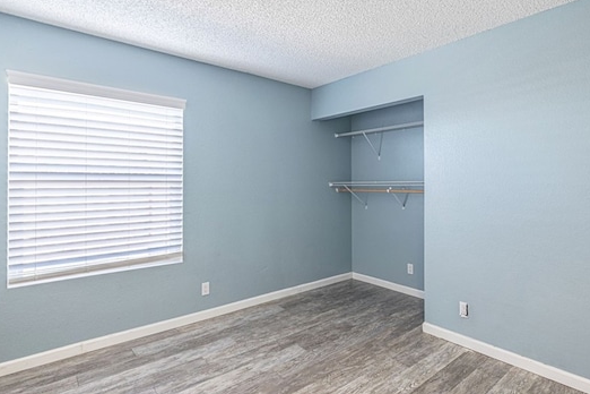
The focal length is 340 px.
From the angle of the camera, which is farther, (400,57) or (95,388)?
(400,57)

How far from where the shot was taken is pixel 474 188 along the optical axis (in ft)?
8.46

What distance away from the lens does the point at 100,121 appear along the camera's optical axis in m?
2.75

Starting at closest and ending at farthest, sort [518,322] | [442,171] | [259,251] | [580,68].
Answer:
[580,68]
[518,322]
[442,171]
[259,251]

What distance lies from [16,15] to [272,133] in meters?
2.26

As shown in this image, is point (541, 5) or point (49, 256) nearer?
point (541, 5)

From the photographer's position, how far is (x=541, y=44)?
2155mm

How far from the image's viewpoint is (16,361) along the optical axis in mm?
2478

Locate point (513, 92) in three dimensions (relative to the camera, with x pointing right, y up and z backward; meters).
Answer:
(1.59, 0.76, -2.32)

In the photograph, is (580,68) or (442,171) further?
(442,171)

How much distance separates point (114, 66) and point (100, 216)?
1221mm

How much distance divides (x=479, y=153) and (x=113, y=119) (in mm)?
2952

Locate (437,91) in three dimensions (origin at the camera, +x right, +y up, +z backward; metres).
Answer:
(1.23, 0.91, -2.78)

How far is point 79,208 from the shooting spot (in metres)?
2.69

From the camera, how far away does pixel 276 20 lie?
2358mm

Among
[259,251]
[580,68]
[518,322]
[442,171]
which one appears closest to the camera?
[580,68]

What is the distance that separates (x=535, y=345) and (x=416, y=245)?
167 cm

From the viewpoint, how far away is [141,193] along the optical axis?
299 centimetres

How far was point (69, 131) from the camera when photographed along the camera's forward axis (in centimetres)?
262

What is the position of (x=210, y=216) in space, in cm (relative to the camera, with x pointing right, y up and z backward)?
(-82, -19, -338)

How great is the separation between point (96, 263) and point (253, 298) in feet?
5.09

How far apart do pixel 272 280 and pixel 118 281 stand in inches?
61.7

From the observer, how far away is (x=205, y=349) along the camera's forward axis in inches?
109
